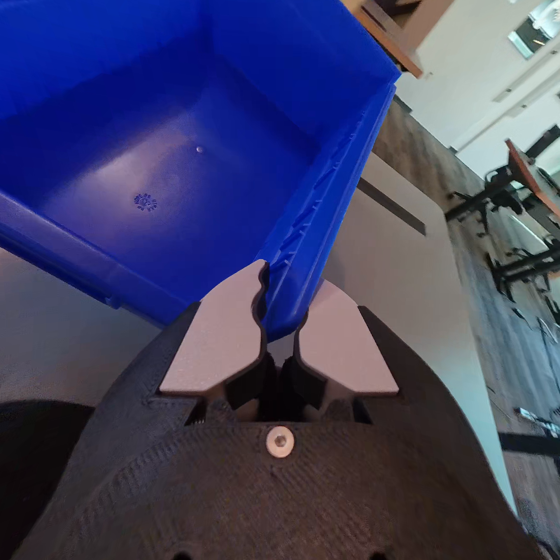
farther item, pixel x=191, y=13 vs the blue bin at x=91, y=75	pixel x=191, y=13
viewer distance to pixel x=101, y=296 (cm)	11.8
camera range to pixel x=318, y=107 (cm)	26.5
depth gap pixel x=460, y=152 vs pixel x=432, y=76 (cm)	63.2
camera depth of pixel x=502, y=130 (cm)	367.2
